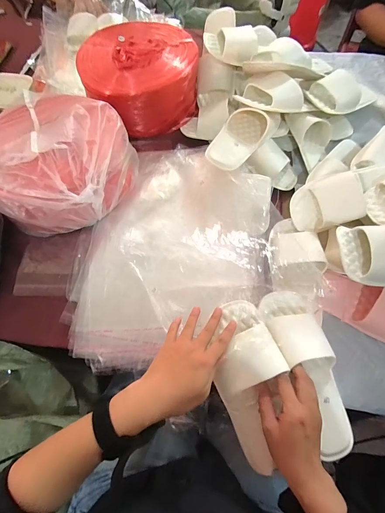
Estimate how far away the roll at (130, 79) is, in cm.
67.5
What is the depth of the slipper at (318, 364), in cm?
41.5
